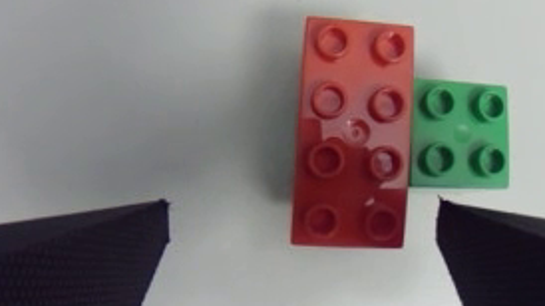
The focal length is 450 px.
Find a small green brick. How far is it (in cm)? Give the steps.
Location: (460, 159)
Opposite edges: (458, 187), (463, 84)
Apparent size = √((463 - 458)² + (187 - 84)²) = 103 px
Physical size ≈ 3.0 cm
Distance from the camera = focal length × physical size / apparent size = 450 × 3.0 / 103 = 13.1 cm
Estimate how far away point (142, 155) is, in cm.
15.6
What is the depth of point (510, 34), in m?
0.175
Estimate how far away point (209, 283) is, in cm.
14.7
